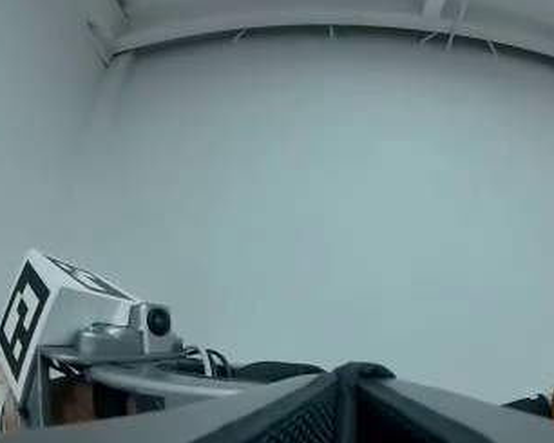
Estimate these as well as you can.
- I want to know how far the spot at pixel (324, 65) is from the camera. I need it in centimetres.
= 137.4
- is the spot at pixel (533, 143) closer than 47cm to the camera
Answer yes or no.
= no
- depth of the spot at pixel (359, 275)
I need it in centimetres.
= 100.4
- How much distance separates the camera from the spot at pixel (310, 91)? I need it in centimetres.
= 132.8
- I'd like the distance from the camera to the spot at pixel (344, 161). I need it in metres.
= 1.170
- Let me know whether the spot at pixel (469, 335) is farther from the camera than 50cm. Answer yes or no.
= yes
